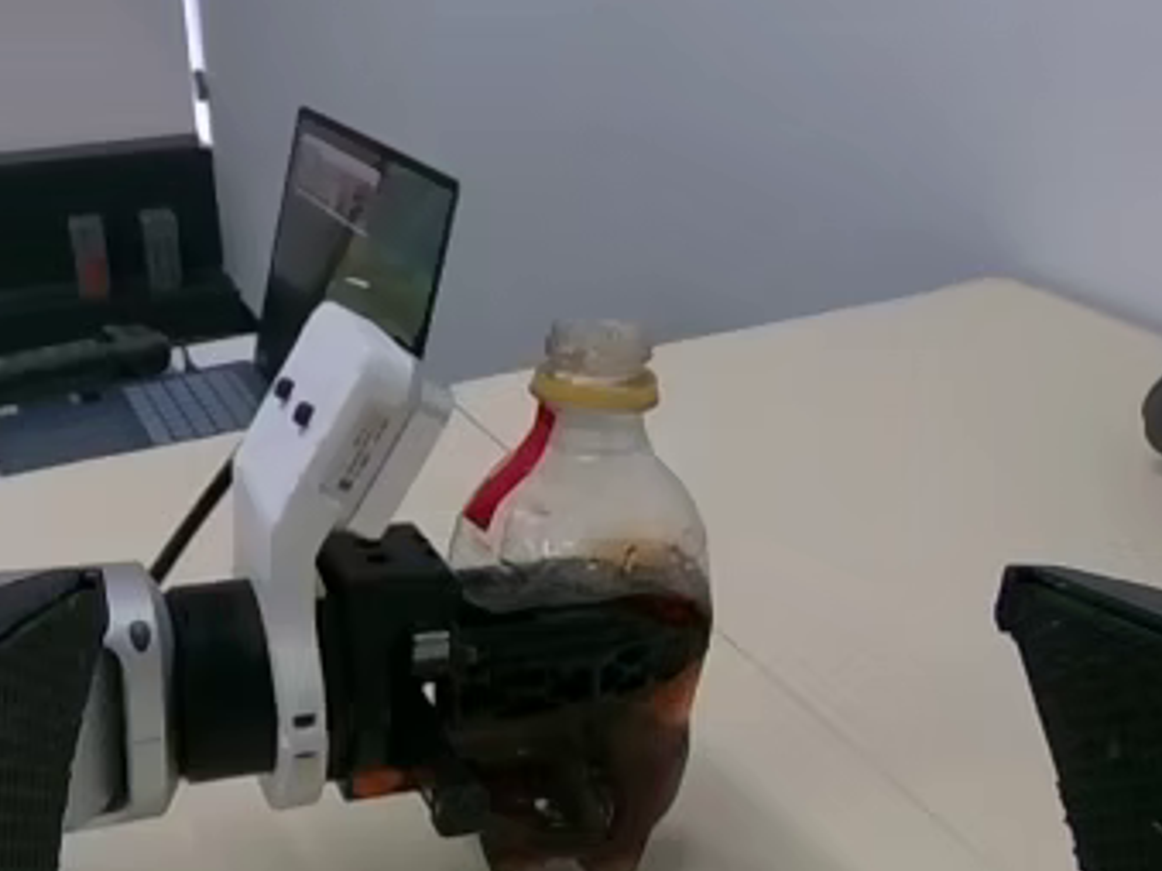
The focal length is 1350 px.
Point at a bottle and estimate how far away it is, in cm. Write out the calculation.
Position in the image: (584, 543)
Edges: (579, 324), (579, 865)
Span in pixels = 865 - 324 = 541 px
True span ~ 14.6 cm
Distance from the camera = focal length * true span / span in pixels = 1350 * 14.6 / 541 = 36.4 cm
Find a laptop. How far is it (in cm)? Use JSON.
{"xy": [361, 228], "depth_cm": 100.7}
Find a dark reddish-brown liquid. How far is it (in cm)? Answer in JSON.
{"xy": [584, 653], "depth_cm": 33.7}
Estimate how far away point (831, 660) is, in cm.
47.9
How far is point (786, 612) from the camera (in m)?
0.509
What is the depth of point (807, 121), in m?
0.963
